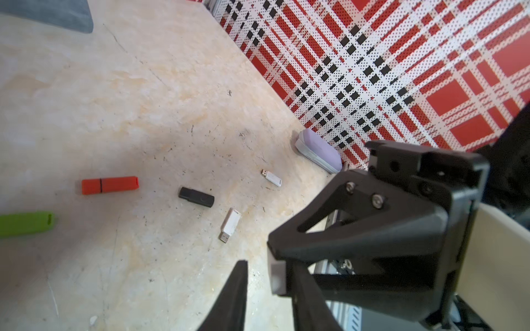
If the red drive at (110, 184) started tipping sideways toward the black drive at (196, 197), which side of the red drive at (110, 184), right or left as the camera sees it, would need a brace? right
Which would be the incorrect pick if the instruction was 'take the one on the right in this view', the red drive at (110, 184) or the black drive at (196, 197)? the red drive
